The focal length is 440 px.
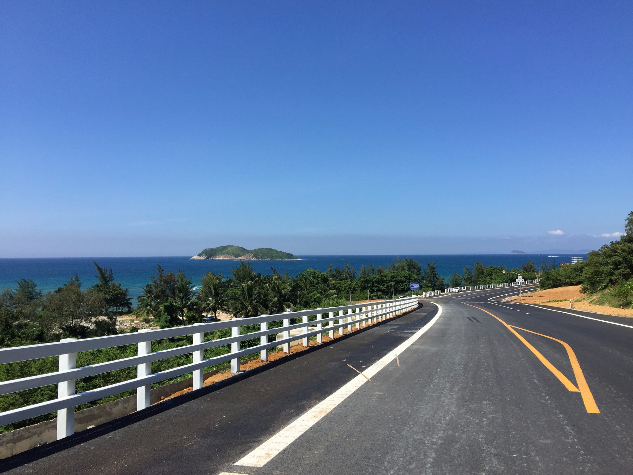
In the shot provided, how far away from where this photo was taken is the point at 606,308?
31672mm

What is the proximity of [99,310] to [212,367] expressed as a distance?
165ft

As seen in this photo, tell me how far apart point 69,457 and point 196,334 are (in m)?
3.17

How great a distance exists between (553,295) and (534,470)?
220ft

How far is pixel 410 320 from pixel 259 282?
49768 millimetres

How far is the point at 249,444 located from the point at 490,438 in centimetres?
264

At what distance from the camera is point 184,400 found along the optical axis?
266 inches

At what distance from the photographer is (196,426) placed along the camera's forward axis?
5.46m

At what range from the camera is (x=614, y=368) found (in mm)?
8828

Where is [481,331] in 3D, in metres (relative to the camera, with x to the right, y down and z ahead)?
(6.13, 3.48, 16.53)

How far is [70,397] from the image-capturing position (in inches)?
202

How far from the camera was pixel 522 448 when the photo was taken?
4.60 m

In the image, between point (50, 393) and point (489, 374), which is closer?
point (489, 374)

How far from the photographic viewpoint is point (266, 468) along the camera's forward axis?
415cm

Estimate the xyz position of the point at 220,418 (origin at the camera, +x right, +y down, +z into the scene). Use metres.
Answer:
(-1.25, 2.37, 5.82)

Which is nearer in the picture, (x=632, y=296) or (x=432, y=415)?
(x=432, y=415)

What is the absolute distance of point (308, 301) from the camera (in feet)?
241

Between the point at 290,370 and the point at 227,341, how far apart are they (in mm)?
1484

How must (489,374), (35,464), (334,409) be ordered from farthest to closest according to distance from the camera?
(489,374)
(334,409)
(35,464)

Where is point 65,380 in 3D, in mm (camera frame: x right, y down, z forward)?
(-2910, 1660, 5152)

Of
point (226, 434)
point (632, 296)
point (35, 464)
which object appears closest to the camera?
point (35, 464)

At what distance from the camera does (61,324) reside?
52.9 meters
